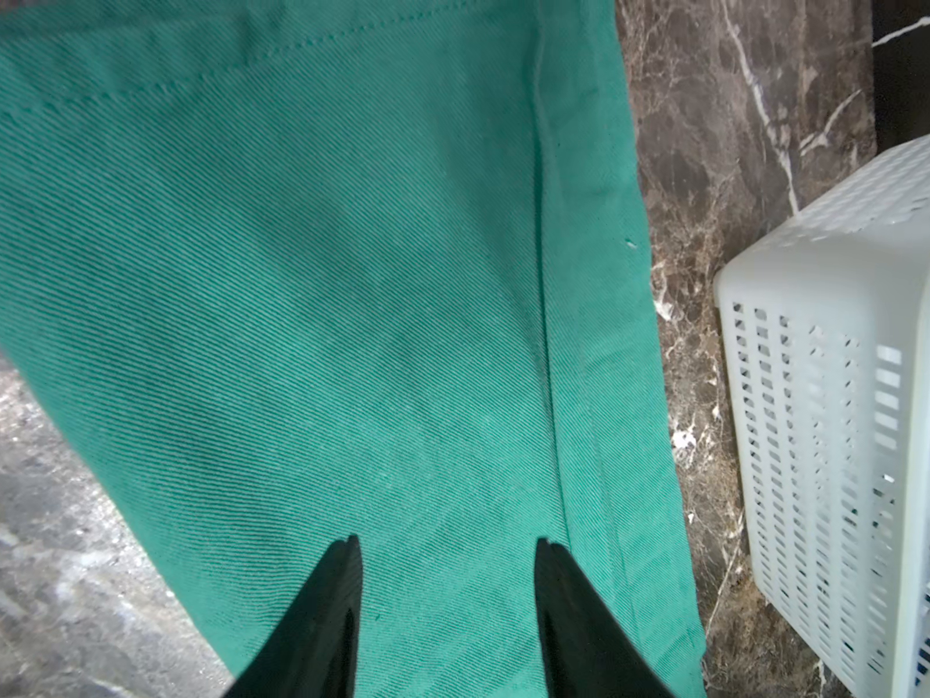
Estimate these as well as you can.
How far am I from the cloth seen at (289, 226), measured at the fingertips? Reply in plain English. The cloth is located 10.7cm from the end effector's fingertips.
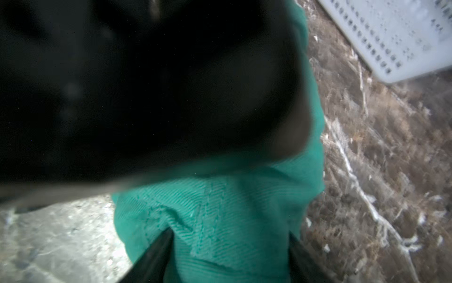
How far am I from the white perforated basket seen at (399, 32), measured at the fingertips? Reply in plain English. The white perforated basket is located 29.1cm from the end effector's fingertips.
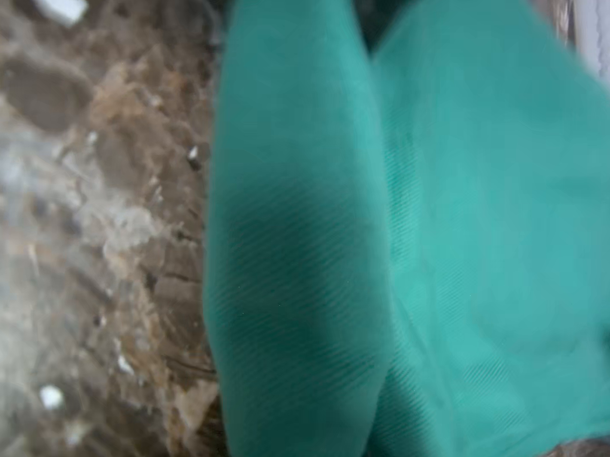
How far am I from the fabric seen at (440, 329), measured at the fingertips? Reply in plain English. The fabric is located 6.5cm from the end effector's fingertips.
